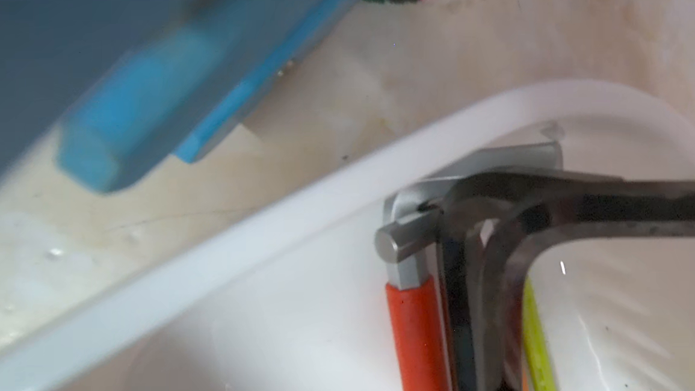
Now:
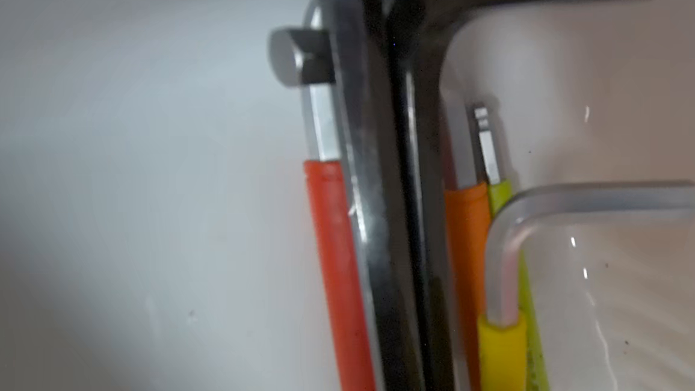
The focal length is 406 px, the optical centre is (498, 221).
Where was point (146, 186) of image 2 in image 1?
[284, 317]
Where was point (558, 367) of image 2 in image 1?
out of view
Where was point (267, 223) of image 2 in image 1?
[358, 329]
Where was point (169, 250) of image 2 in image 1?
[297, 356]
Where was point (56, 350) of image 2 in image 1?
out of view
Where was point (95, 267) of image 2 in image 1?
[254, 374]
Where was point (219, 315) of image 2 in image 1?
out of view
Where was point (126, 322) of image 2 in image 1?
out of view
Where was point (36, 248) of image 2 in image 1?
[221, 366]
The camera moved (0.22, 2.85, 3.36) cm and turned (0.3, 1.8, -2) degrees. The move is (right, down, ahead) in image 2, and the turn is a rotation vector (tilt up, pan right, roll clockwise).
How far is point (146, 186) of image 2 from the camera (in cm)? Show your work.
Match in image 1: (284, 317)
Lens distortion: small
With the camera's turn undone = (284, 317) rotated by (-0.3, -1.8, 2) degrees = (264, 313)
Parallax in y = 313 - 186 = 127 px
Pixels from centre = 313 - 221 = 92 px
Depth = (focal length × move down - pixels from centre × move ahead) / parallax = (406 × 2.85 - 92 × 3.36) / 127 = (1157.1 - 309.12) / 127 = 847.98 / 127 = 6.7 cm
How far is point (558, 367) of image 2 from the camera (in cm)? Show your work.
Match in image 1: out of view, so can't triangulate
Depth ≈ 13.3 cm
